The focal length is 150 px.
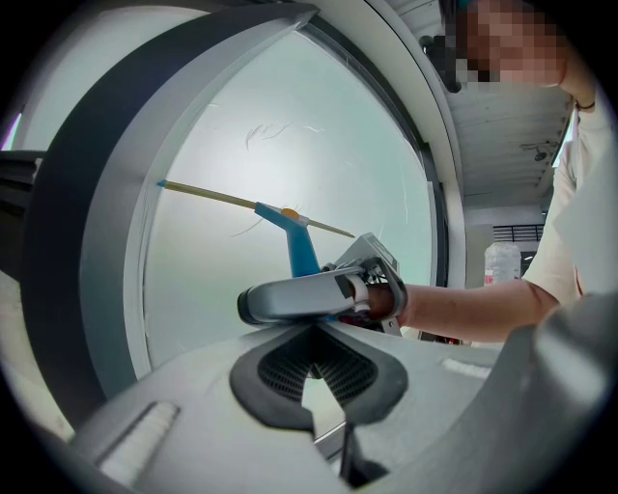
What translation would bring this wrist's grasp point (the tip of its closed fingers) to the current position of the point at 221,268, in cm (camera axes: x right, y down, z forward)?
(-12.6, -2.7, 6.5)

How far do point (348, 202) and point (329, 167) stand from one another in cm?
9.3

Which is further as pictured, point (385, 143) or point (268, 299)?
point (385, 143)

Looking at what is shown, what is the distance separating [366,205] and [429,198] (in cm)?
130.9

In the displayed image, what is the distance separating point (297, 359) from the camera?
0.262 feet

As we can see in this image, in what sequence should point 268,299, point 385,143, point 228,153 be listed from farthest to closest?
point 385,143, point 228,153, point 268,299

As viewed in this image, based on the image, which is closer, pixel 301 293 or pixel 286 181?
pixel 301 293

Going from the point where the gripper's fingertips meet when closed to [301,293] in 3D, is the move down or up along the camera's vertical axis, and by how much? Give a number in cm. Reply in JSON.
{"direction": "up", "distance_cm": 2.5}

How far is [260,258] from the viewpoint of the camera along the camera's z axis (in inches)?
8.21

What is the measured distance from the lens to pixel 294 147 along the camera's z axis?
24.6 cm

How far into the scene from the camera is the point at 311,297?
92mm

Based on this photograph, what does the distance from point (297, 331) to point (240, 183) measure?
204 millimetres

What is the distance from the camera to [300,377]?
80 mm

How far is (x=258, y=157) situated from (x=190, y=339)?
0.939 feet

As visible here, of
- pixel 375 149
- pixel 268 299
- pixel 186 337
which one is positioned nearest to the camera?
pixel 268 299

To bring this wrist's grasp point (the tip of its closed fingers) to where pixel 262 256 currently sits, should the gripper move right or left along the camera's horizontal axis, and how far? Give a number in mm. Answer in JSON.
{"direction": "left", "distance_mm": 80}

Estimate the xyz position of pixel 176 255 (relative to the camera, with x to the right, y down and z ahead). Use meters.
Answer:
(-0.164, 0.008, 0.140)

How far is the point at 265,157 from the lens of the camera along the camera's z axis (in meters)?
0.21

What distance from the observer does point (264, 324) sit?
0.08m

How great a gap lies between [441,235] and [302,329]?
5.122 feet

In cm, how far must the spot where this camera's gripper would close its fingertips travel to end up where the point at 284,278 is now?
13.3

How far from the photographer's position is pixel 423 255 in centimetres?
86.1

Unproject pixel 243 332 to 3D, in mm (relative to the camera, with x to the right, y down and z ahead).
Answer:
(-100, 125, 188)

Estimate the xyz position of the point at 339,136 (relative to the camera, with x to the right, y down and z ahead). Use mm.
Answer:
(78, -305, 332)

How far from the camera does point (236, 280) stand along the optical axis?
186 mm

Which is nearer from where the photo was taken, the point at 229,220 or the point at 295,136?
the point at 229,220

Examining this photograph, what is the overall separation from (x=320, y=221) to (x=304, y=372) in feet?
0.80
